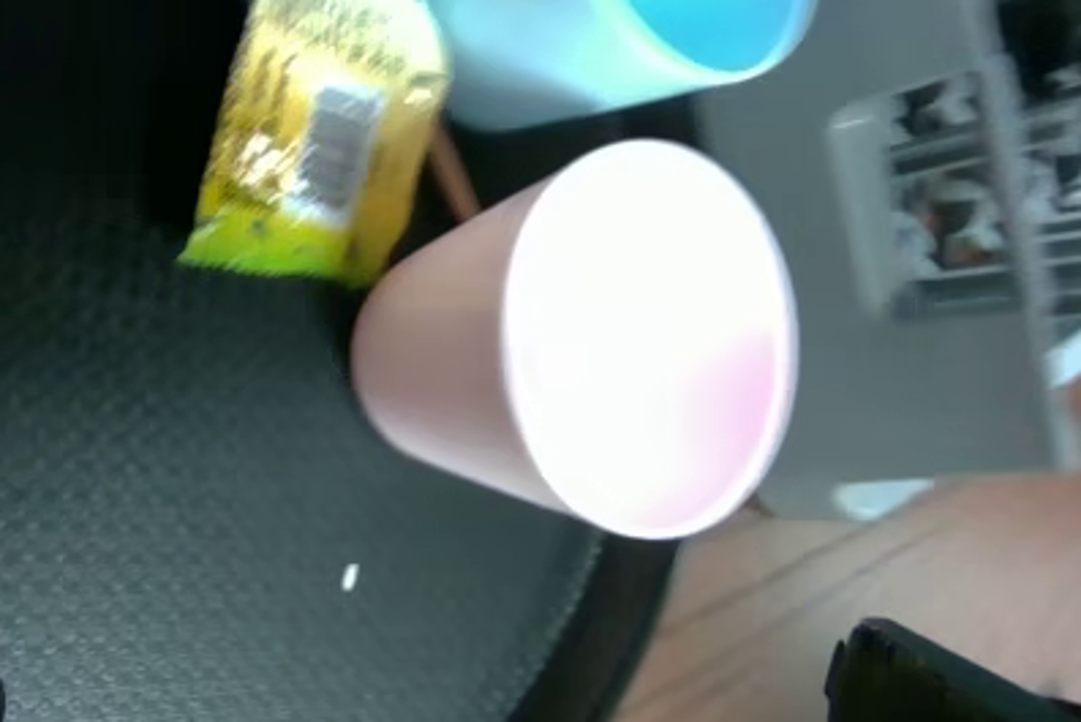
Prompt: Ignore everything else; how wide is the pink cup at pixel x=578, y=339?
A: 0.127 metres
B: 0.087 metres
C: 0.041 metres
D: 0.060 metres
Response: B

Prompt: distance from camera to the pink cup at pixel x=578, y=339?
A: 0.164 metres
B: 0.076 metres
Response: A

